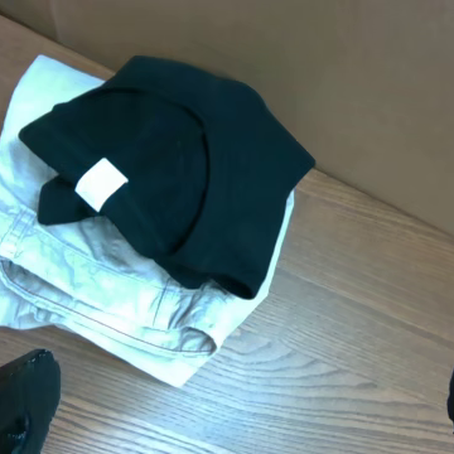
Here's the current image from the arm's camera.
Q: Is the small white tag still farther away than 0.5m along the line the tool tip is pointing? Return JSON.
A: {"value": false}
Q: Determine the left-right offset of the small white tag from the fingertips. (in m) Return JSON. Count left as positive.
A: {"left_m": 0.118}
